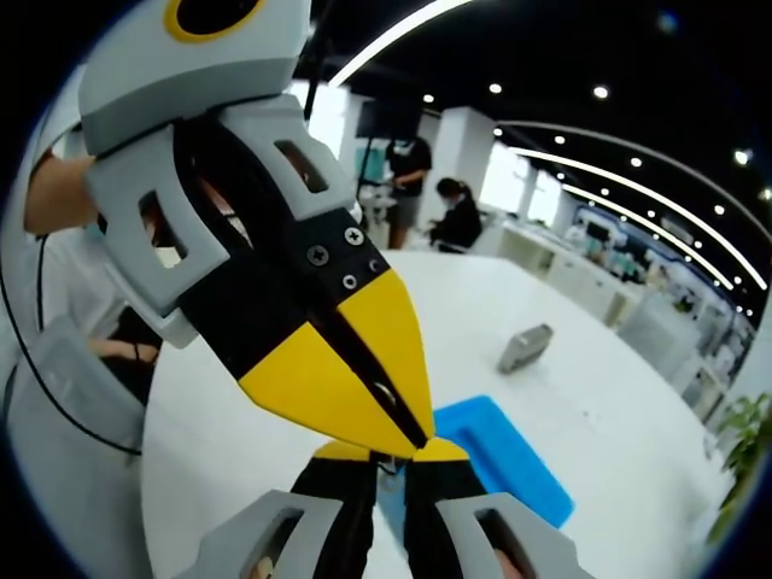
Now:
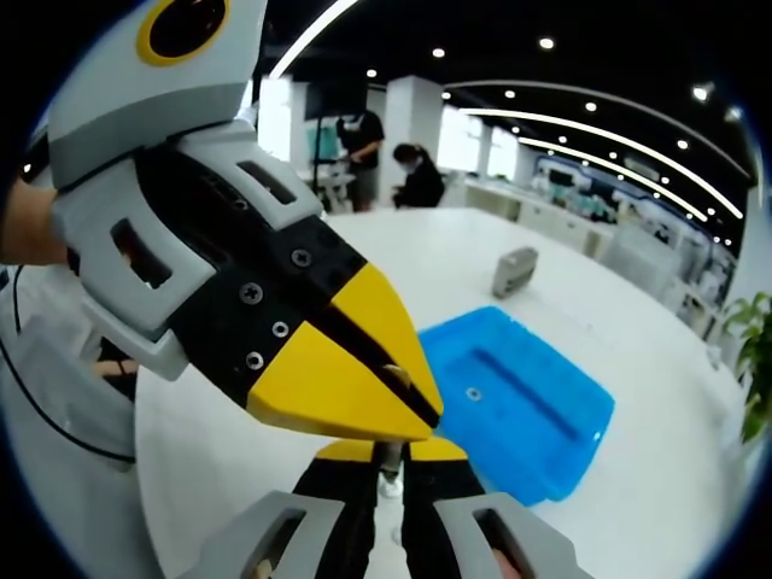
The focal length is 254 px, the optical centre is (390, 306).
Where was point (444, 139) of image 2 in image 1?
[490, 176]
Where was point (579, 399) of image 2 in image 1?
[543, 497]
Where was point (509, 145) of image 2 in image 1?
[553, 190]
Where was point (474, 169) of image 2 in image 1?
[515, 210]
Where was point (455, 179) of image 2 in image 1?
[494, 219]
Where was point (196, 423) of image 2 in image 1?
[201, 444]
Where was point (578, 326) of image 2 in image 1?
[574, 412]
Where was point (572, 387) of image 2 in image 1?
[539, 485]
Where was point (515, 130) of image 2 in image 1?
[560, 177]
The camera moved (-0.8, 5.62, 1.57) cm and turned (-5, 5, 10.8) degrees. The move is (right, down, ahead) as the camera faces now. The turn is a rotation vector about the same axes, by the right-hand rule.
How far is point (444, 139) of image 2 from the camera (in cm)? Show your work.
Same point in image 1: (490, 176)
Lens distortion: too large to triangulate
Estimated depth ≈ 399.3 cm
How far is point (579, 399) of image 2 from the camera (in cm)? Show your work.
Same point in image 1: (543, 497)
Lens distortion: too large to triangulate
Estimated depth ≈ 17.3 cm
